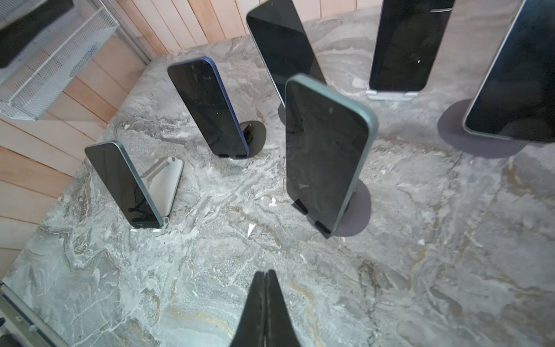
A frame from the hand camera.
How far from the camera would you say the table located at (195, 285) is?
0.27 meters
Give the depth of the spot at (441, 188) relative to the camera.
0.23 meters
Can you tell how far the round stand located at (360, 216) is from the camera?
0.24 meters
